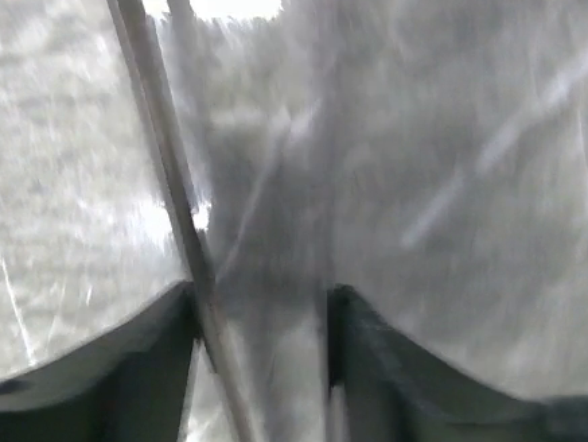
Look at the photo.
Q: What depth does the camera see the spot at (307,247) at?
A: about 6.0 inches
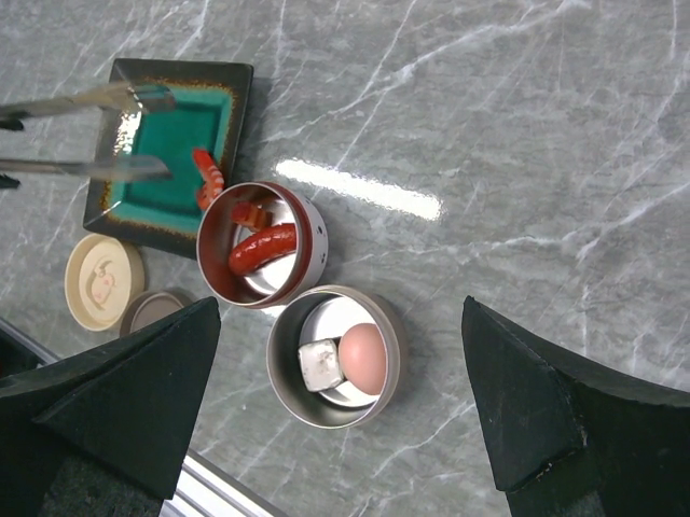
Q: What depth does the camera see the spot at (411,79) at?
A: about 15.0 inches
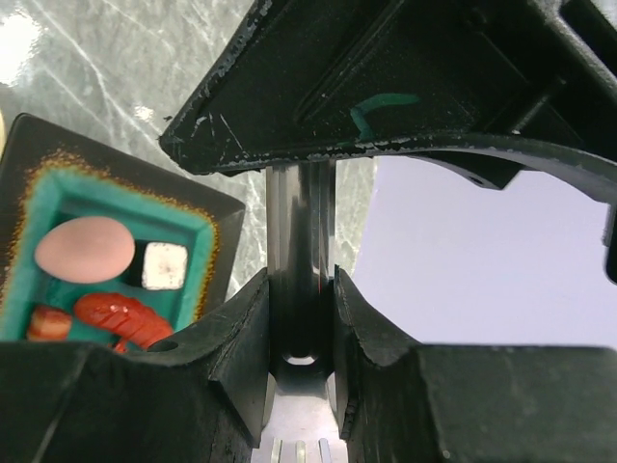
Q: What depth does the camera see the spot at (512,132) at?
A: about 3.6 inches
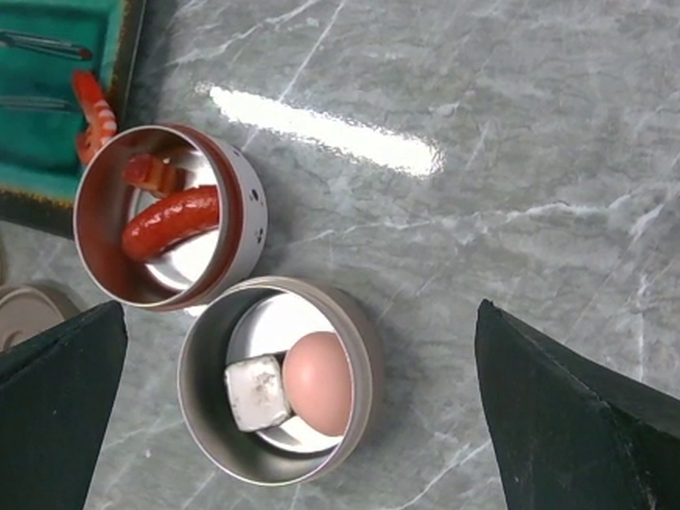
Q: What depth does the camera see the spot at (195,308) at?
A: about 16.3 inches
